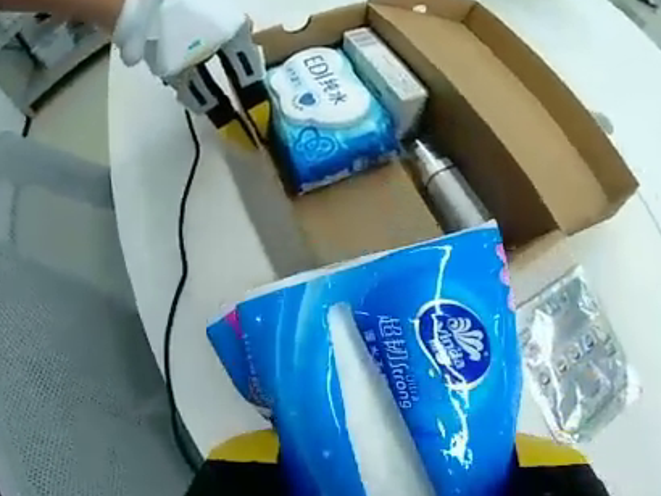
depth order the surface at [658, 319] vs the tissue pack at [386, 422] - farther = surface at [658, 319]
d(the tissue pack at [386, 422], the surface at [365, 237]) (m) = 0.218
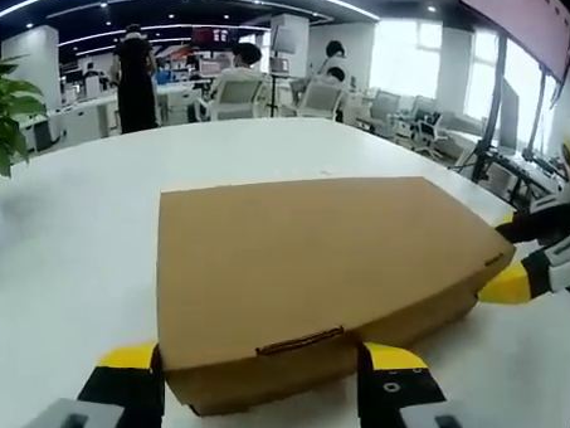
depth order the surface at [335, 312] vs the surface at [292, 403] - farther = surface at [292, 403]
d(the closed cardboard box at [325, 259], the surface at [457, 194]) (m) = 0.552
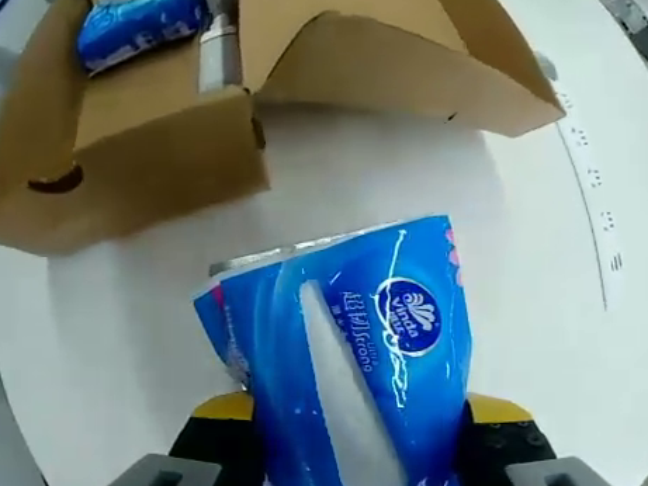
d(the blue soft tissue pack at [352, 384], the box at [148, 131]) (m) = 0.093
